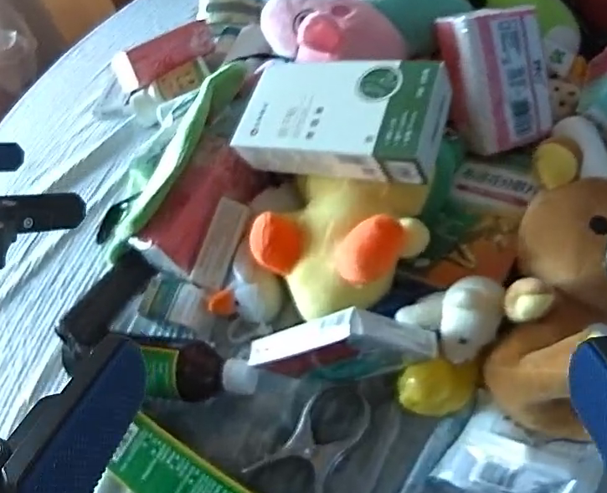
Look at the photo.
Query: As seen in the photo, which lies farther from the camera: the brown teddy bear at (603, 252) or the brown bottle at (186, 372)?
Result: the brown bottle
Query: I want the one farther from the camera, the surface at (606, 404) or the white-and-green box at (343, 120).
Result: the white-and-green box at (343, 120)
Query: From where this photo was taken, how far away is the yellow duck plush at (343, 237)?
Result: 34.4 cm
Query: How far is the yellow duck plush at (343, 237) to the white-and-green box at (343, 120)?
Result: 7.7 cm
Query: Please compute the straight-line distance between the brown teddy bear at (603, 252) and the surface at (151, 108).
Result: 51.7 cm
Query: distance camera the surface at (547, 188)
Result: 33.1 cm
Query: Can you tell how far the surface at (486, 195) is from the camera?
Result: 39.7 cm
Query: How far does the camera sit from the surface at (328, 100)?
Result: 34.1 cm
